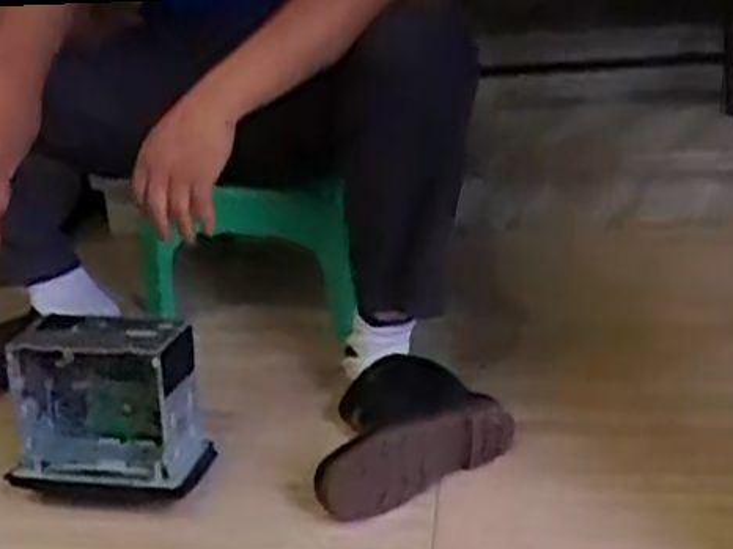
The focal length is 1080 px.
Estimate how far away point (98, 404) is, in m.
1.124
